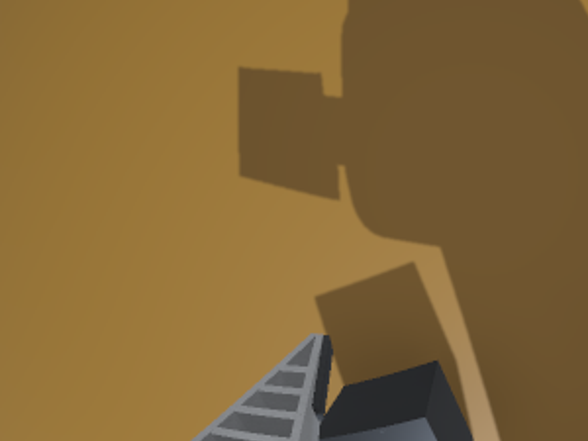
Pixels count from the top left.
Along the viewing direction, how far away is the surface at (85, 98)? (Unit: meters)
Estimated at 0.217 meters.

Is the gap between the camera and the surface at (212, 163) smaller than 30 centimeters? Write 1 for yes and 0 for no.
1

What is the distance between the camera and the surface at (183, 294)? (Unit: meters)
0.197 meters or so.

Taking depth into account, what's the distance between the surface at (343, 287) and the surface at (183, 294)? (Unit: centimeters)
Around 8.2 centimeters.

